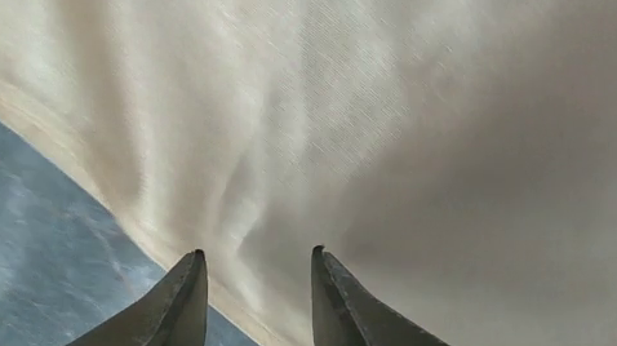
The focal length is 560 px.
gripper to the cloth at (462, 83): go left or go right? Right.
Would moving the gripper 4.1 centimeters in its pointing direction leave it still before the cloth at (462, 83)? No.
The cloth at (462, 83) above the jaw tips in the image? Yes.
